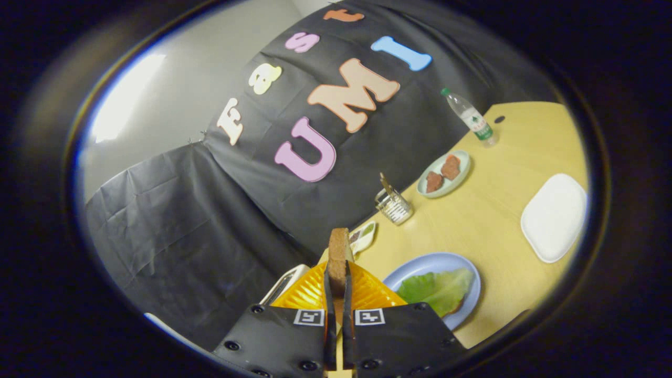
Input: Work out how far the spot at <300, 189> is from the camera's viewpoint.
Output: 100 centimetres.
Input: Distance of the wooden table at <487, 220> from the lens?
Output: 24 centimetres.
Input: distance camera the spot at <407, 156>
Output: 77 centimetres.
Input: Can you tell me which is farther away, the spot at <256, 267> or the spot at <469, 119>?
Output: The spot at <256, 267>.
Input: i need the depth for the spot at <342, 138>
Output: 83 centimetres.
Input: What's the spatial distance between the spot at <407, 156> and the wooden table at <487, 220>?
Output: 60 centimetres.
